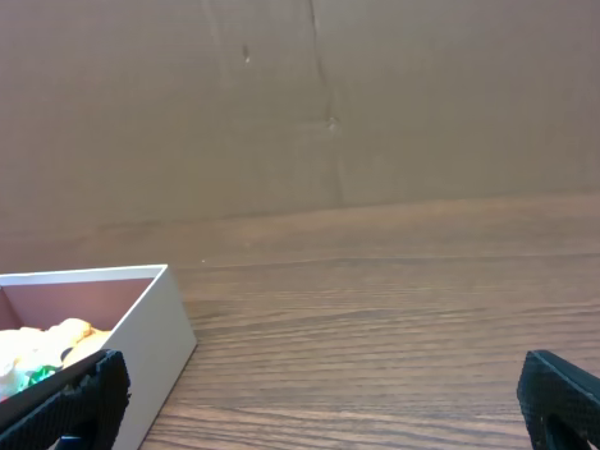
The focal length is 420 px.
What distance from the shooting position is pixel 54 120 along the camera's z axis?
679 mm

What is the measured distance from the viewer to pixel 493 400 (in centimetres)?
29.0

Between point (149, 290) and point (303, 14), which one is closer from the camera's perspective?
point (149, 290)

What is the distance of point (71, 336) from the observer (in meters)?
0.364

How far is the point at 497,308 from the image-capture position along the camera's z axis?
37.4cm

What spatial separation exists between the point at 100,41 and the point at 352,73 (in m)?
0.366

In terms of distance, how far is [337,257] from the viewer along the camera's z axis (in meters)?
0.508

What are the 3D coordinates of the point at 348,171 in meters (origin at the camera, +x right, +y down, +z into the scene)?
(0.073, -0.079, 0.616)

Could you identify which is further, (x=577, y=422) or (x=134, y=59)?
(x=134, y=59)

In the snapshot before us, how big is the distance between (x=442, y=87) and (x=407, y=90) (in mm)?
44

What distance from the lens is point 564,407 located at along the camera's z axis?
0.247 ft

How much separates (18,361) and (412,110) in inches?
20.18

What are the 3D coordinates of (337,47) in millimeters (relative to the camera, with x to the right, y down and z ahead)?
(49, -233, 541)

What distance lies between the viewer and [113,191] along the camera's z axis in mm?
718

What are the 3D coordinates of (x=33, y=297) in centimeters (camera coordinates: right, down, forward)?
(-25.6, 7.0, 40.9)

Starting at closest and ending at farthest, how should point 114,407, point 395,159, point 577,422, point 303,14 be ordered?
1. point 577,422
2. point 114,407
3. point 303,14
4. point 395,159

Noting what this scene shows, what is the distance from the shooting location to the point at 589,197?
20.74 inches

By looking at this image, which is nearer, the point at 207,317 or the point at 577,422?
the point at 577,422

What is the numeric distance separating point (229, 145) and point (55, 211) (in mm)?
373

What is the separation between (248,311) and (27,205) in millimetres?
565

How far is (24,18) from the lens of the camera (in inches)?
24.06

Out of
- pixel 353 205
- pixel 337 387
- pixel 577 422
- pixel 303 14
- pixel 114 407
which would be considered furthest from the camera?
pixel 353 205

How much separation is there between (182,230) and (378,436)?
47.8 cm
